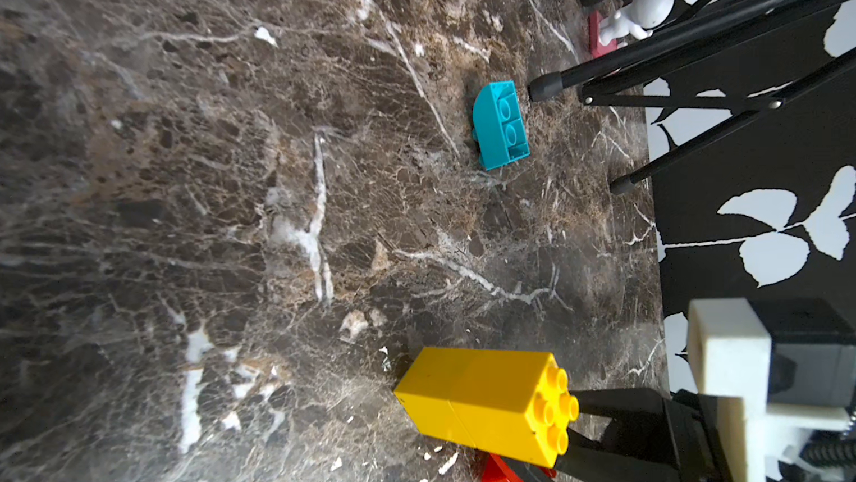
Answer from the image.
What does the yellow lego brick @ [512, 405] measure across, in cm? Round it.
approximately 4 cm
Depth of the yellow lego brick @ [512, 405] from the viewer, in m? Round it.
approximately 0.15 m
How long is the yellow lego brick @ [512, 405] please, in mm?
approximately 81 mm
